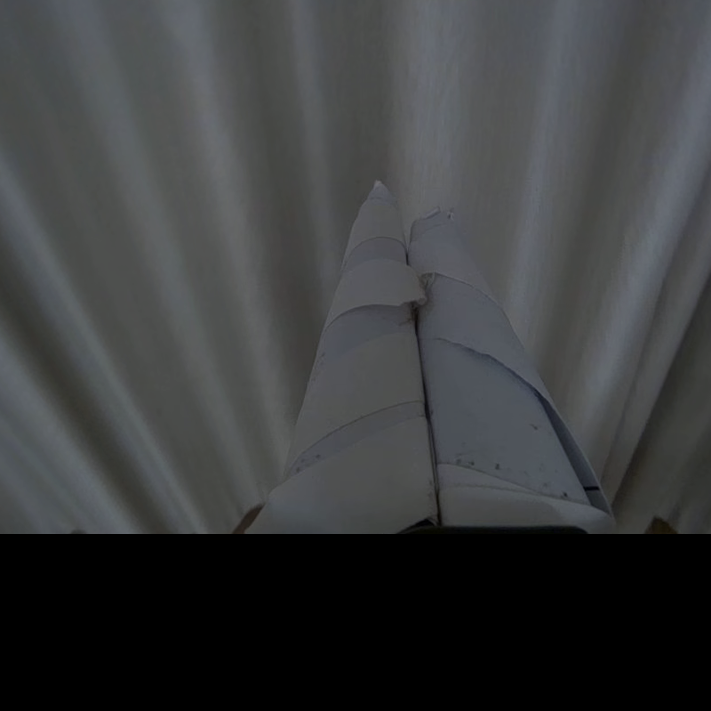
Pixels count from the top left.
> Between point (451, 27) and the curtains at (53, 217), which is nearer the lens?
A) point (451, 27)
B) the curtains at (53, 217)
A) point (451, 27)
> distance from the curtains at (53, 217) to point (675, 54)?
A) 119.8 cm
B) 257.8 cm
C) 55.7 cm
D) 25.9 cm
C) 55.7 cm
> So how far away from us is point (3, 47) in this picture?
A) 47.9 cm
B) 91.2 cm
A) 47.9 cm
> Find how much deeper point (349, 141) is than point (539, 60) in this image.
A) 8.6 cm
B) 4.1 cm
A) 8.6 cm
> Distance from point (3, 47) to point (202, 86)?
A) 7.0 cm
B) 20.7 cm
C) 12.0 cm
B) 20.7 cm
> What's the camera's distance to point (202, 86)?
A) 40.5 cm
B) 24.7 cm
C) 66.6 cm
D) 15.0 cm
A) 40.5 cm
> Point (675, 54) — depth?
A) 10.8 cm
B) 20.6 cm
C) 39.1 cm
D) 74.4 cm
C) 39.1 cm
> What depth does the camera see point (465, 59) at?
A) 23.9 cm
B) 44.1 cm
B) 44.1 cm
